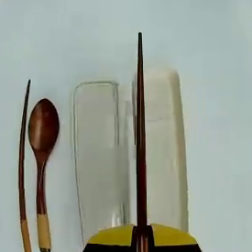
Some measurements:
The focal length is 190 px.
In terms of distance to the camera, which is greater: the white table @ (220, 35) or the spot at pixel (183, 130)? The white table @ (220, 35)
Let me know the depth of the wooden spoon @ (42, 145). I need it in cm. 20.7 centimeters
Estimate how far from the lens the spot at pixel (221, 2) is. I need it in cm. 27.8 centimeters
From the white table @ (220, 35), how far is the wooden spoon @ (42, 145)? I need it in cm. 30.2 centimeters
